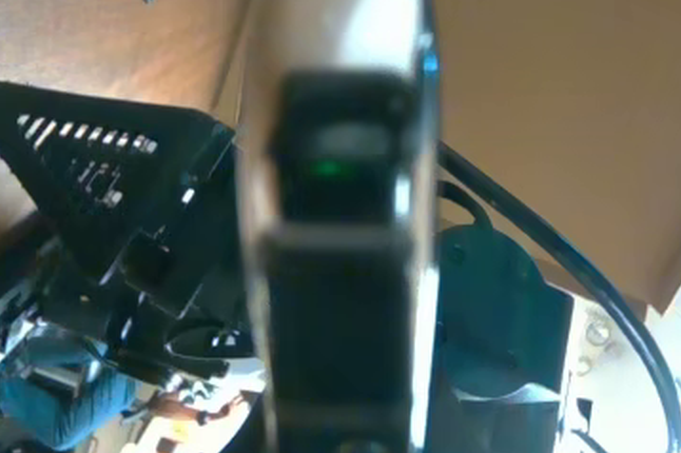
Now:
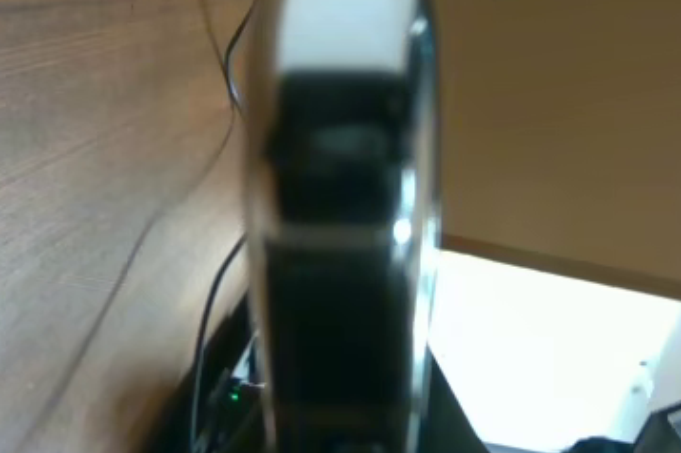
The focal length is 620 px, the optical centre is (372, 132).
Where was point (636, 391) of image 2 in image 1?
hidden
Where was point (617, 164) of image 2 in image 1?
[500, 134]
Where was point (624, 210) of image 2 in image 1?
[496, 179]
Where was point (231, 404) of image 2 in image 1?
[63, 262]
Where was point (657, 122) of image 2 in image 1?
[545, 102]
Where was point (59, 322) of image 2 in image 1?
out of view
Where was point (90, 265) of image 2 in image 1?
out of view
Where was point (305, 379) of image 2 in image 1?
on the gripper
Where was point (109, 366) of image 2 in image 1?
out of view
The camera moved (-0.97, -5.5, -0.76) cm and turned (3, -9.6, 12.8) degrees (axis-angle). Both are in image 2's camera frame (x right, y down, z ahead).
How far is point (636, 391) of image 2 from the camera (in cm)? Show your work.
Match in image 1: hidden, so can't triangulate
Estimated depth ~ 254.6 cm
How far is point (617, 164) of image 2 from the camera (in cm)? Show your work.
Match in image 1: (500, 134)
Lens distortion: small
Without the rotation = (500, 134) rotated by (-3, 9.6, -12.8) degrees = (613, 125)
Parallax in y = 125 - 164 = -39 px
Pixels from centre = 125 - 132 = -7 px
Depth = (focal length * move down - pixels from centre * move ahead) / parallax = (620 * (-5.5) - (-7) * (-0.76)) / (-39) = (-3410 - 5.32) / (-39) = -3415.32 / (-39) = 87.6 cm
